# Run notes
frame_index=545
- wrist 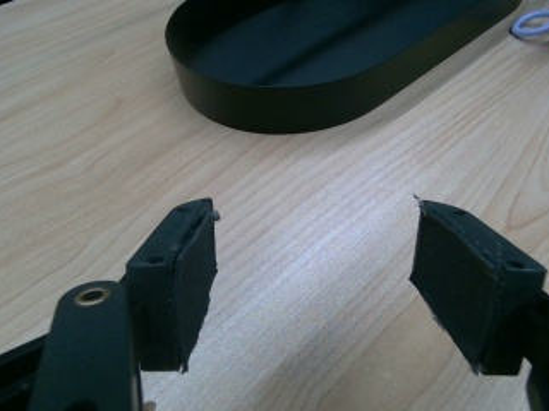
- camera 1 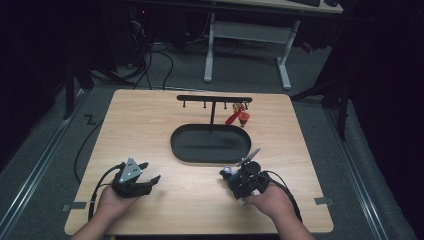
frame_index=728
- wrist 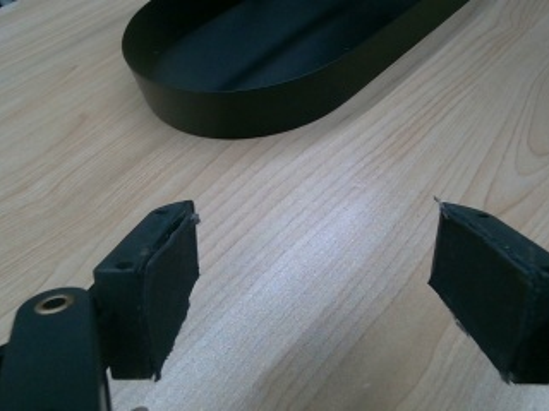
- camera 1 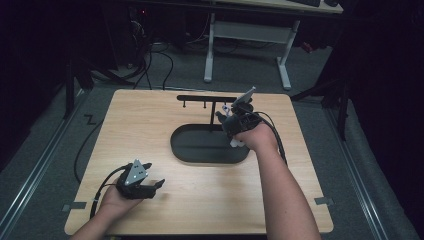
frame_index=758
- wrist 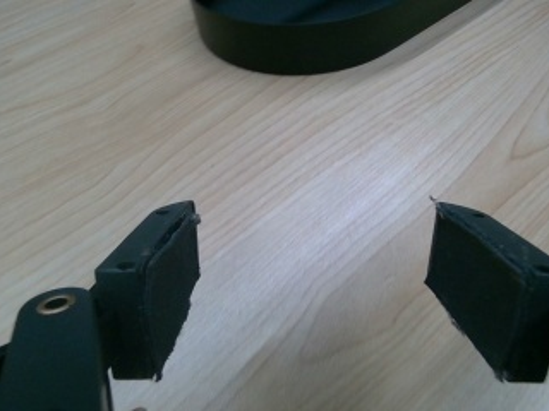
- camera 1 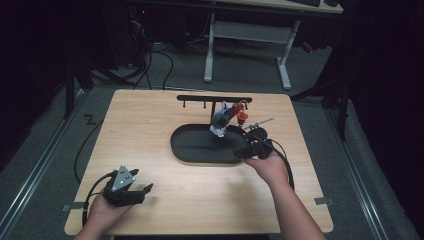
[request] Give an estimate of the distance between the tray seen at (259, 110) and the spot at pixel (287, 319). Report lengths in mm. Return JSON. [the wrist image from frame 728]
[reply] {"answer_mm": 103}
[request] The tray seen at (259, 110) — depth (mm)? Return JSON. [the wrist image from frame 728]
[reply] {"answer_mm": 188}
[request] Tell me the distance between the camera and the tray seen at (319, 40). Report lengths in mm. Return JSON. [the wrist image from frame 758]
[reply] {"answer_mm": 198}
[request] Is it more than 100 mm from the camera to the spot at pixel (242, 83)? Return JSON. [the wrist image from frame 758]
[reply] {"answer": true}
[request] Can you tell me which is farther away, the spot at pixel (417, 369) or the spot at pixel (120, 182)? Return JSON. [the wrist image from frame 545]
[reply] {"answer": "spot at pixel (120, 182)"}
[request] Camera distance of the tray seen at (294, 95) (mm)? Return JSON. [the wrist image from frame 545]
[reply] {"answer_mm": 188}
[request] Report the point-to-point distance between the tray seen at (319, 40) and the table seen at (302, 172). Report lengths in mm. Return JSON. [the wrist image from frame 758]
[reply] {"answer_mm": 78}
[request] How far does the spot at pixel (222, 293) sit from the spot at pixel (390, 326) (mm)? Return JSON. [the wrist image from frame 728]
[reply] {"answer_mm": 65}
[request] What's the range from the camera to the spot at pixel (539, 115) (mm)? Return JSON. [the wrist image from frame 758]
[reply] {"answer_mm": 177}
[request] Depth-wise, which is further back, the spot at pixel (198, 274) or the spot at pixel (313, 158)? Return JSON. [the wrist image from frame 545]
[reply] {"answer": "spot at pixel (313, 158)"}
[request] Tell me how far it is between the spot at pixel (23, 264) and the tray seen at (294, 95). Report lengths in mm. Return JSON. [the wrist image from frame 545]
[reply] {"answer_mm": 151}
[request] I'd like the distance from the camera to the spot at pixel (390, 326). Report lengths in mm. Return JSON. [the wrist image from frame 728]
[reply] {"answer_mm": 133}
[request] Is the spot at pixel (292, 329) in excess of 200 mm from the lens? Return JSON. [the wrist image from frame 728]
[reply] {"answer": false}
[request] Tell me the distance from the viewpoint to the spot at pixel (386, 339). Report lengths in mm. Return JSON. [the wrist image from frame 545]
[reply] {"answer_mm": 135}
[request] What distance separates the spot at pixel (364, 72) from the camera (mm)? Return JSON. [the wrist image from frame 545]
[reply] {"answer_mm": 191}
